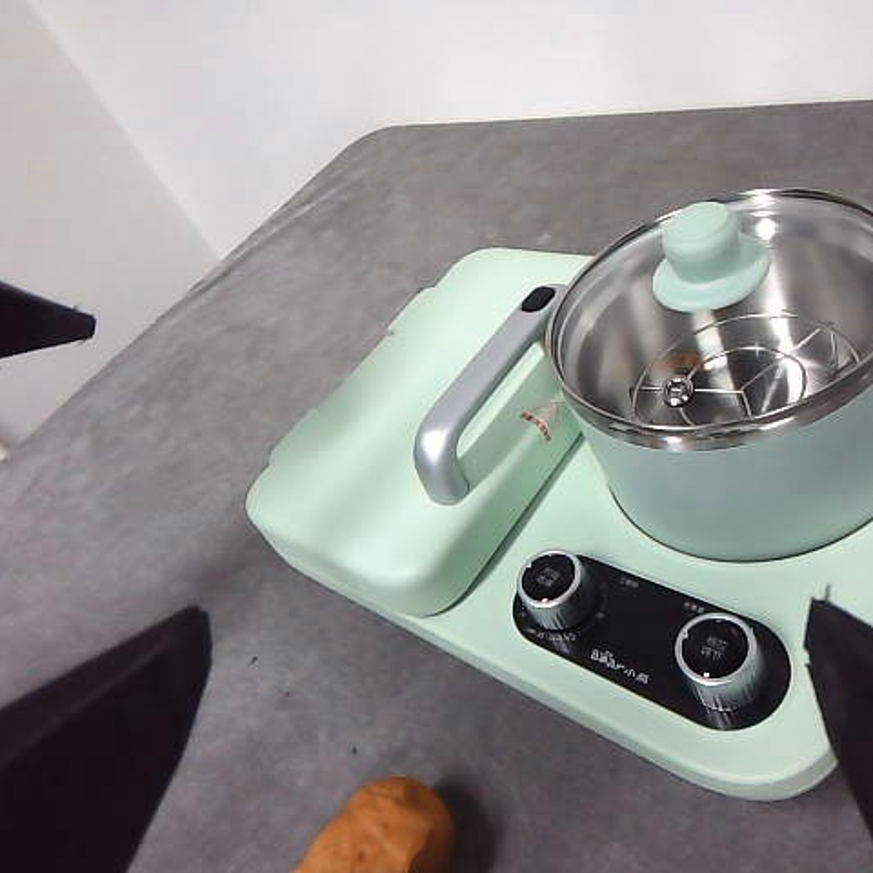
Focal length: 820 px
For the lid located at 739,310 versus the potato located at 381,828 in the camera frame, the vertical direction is up.
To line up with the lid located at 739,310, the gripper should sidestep right.
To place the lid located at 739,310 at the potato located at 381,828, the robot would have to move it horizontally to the left in the image.
